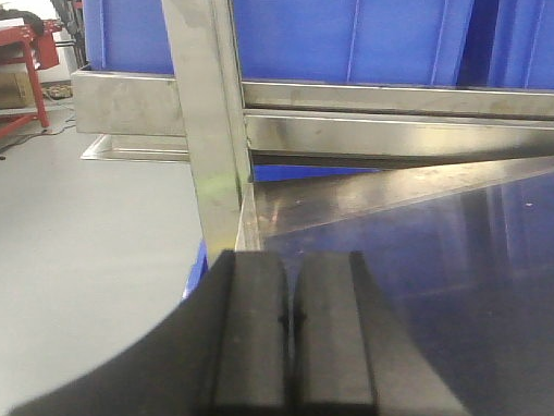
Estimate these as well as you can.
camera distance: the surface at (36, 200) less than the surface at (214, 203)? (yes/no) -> No
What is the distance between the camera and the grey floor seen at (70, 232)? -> 2.14 metres
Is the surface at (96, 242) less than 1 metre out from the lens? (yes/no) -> No
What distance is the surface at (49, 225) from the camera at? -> 2.21 metres
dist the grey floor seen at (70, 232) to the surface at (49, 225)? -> 0.14 metres
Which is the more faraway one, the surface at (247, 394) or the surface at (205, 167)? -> The surface at (205, 167)
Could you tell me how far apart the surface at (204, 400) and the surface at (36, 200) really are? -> 2.64 metres
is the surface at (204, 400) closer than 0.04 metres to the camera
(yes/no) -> No
